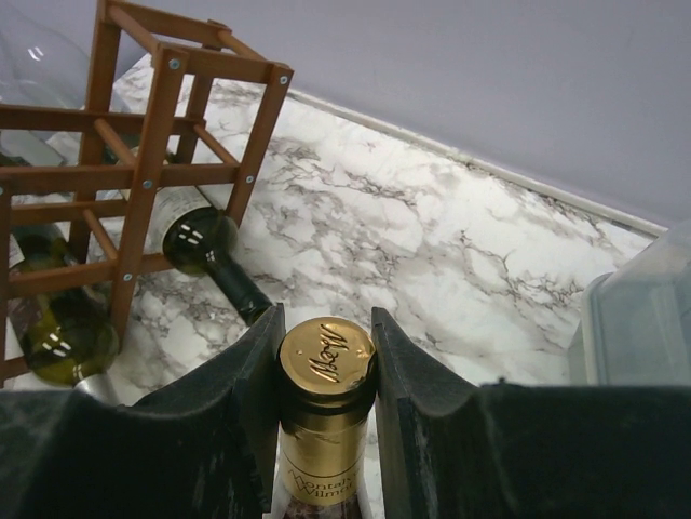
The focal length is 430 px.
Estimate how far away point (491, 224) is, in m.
0.46
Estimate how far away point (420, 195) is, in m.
0.49
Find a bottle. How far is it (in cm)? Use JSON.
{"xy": [327, 384], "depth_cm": 10.9}
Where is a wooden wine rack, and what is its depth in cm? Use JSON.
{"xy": [143, 173], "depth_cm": 35.6}
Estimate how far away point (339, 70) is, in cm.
53.3
